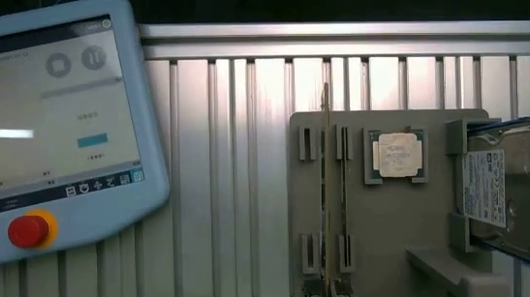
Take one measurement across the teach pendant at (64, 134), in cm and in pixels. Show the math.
True span ≈ 22.8 cm
Edges: (39, 9), (86, 243)
Span in pixels = √((86 − 39)² + (243 − 9)²) = 239 px
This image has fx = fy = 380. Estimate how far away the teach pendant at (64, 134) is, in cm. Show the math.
Depth = focal length × true span / span in pixels = 380 × 22.8 / 239 = 36.3 cm
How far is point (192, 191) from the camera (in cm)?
39.3
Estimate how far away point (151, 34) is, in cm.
39.2
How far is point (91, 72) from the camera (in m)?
0.36
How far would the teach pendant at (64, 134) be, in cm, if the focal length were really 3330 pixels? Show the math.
Depth = focal length × true span / span in pixels = 3330 × 22.8 / 239 = 317.7 cm
